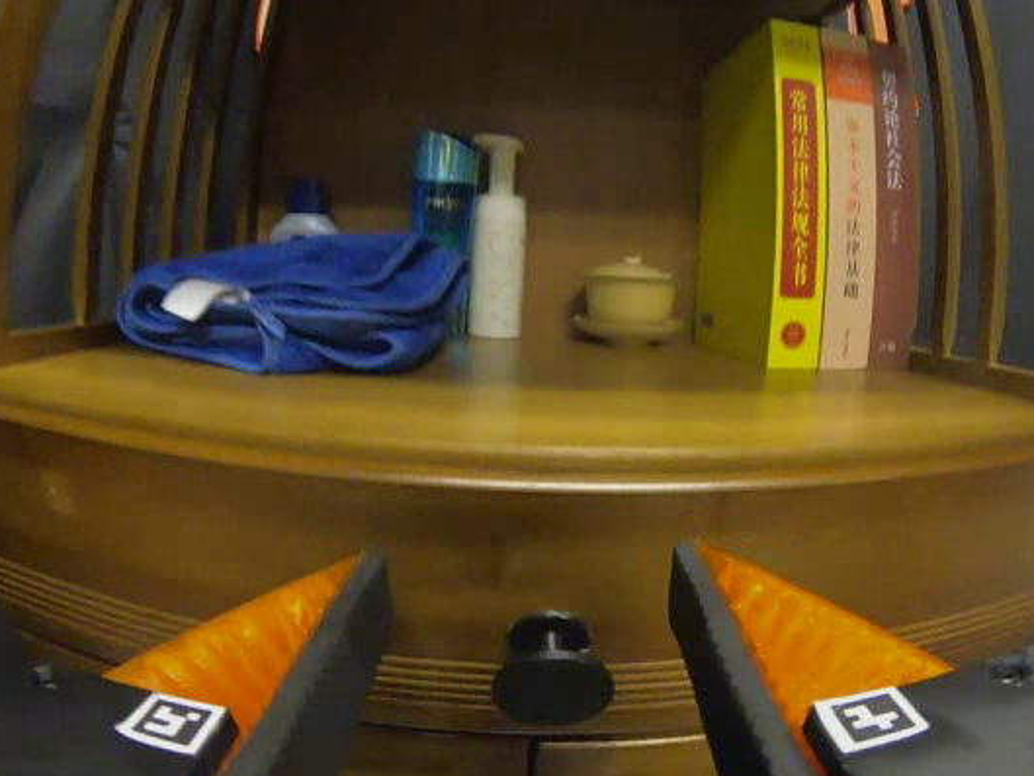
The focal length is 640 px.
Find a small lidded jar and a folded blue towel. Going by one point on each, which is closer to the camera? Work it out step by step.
Small lidded jar: pixel (628, 298), depth ≈ 49.1 cm
Folded blue towel: pixel (298, 301), depth ≈ 31.6 cm
Depths: 31.6 < 49.1
Closer: folded blue towel
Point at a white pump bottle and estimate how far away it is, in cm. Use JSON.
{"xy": [497, 243], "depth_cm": 51.8}
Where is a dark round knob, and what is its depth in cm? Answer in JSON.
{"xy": [552, 673], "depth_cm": 16.8}
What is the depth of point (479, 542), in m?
0.20
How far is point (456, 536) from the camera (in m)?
0.20
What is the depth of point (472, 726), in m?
0.19
